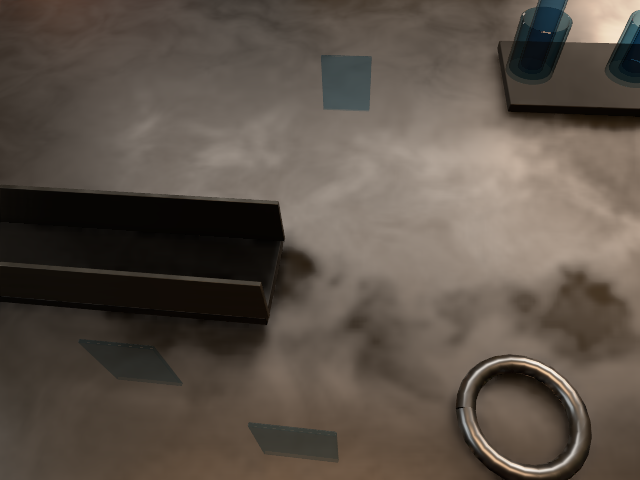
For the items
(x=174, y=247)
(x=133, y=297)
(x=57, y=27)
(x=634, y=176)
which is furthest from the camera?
(x=57, y=27)

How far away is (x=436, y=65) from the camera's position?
1.421 ft

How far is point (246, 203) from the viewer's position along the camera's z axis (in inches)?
11.35

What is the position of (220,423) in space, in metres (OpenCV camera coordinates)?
(-0.053, 0.097, 0.257)

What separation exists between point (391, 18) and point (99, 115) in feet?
0.955

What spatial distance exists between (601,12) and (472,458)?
44.8 cm

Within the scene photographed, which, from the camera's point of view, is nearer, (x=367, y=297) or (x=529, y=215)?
(x=367, y=297)

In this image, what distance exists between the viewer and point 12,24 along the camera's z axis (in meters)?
0.509

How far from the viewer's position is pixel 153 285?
266mm

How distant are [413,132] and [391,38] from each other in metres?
0.133

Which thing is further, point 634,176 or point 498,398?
point 634,176

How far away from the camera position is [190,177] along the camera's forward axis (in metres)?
0.365

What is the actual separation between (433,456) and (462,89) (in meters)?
0.297

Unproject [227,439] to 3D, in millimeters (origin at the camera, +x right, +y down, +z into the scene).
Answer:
(-48, 103, 252)

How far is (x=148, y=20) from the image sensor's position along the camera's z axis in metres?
0.501

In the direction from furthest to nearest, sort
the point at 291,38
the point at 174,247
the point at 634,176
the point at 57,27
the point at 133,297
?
the point at 57,27 → the point at 291,38 → the point at 634,176 → the point at 174,247 → the point at 133,297

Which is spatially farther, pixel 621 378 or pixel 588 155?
pixel 588 155

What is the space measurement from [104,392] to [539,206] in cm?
29.8

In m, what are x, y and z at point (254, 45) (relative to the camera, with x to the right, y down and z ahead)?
(-0.063, -0.186, 0.465)

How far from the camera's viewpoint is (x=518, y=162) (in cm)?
35.8

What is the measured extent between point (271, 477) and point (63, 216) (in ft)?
0.702

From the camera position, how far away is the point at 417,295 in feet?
0.973

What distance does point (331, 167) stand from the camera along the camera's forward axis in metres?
0.364
